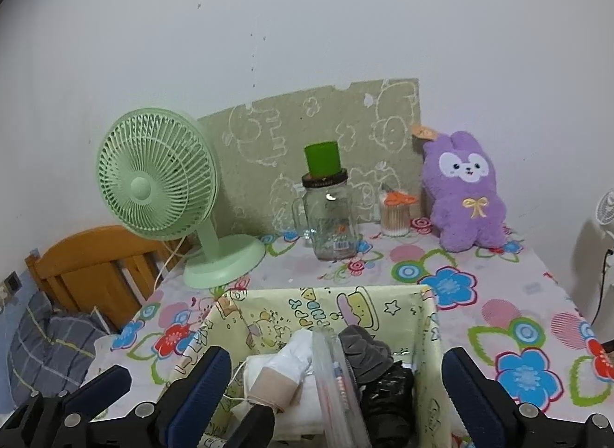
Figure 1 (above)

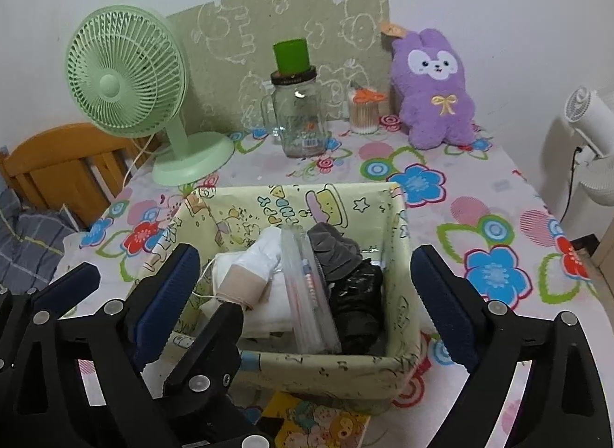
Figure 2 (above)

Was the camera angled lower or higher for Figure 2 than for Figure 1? lower
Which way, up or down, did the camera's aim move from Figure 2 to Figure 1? up
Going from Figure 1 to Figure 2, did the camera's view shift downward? yes
